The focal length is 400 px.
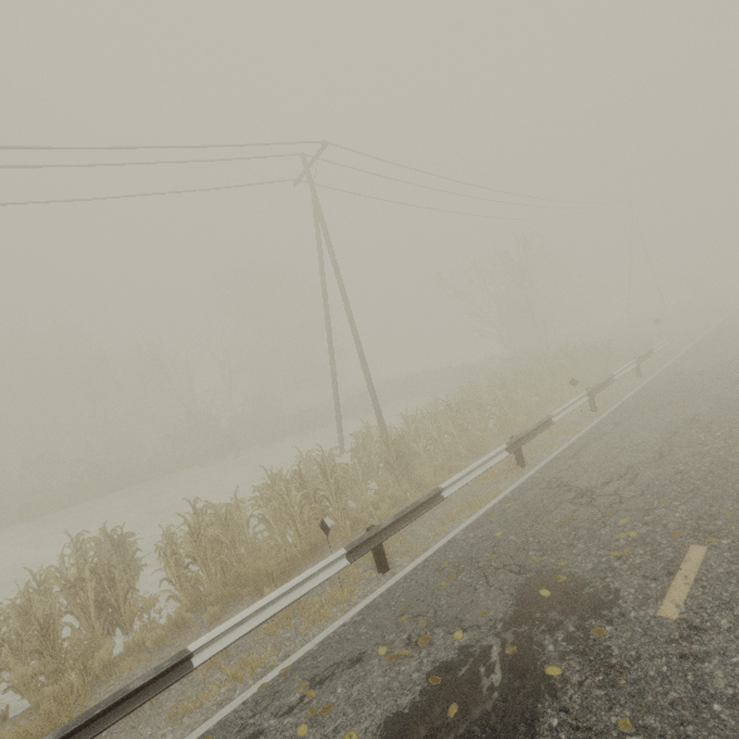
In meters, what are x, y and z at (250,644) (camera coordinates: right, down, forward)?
(-1.86, 4.31, 6.20)

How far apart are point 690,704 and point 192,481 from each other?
24256mm

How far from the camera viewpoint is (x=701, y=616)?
4.19m

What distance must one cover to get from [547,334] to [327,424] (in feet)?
57.4

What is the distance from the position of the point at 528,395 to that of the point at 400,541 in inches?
453

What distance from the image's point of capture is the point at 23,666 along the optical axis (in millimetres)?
6210

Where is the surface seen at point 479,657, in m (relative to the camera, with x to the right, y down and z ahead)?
(1.22, 3.21, 4.43)

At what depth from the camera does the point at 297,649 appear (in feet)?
18.8

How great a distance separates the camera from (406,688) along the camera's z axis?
14.1ft

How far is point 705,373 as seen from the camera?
13.7 metres

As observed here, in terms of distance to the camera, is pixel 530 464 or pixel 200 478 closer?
pixel 530 464

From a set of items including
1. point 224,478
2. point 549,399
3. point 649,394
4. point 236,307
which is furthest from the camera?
point 236,307

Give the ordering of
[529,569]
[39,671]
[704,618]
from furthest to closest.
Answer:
[39,671], [529,569], [704,618]

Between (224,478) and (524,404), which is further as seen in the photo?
(224,478)

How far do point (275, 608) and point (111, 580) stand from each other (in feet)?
14.9

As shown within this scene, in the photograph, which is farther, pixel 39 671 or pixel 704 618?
pixel 39 671

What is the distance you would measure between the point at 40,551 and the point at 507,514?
20.3m

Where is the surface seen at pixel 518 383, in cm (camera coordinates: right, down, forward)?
(644, 66, 1752)

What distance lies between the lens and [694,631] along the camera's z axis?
4036mm

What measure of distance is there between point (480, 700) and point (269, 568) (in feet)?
15.5

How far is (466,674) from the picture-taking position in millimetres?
4255

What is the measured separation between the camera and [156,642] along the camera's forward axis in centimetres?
677
